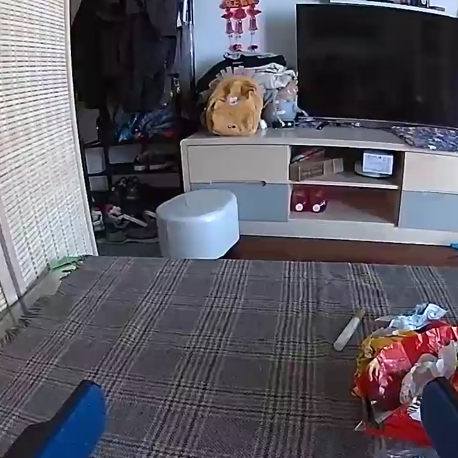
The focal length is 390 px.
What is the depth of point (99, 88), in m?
1.72
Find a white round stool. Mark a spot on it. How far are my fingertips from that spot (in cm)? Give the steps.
Where the fingertips would meet: pixel (265, 374), depth: about 13.1 cm
White round stool: pixel (197, 224), depth: about 140.8 cm
Forward = object depth - fingertip depth = 140.8 - 13.1 = 127.7 cm
Right of the fingertips: about -25.4 cm
Down from the fingertips: about -21.6 cm
Straight-line distance = sqrt(forward^2 + right^2 + down^2) = sqrt(127.7^2 + (-25.4)^2 + (-21.6)^2) = 132.0 cm
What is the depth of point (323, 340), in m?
0.53
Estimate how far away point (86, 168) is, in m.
2.01
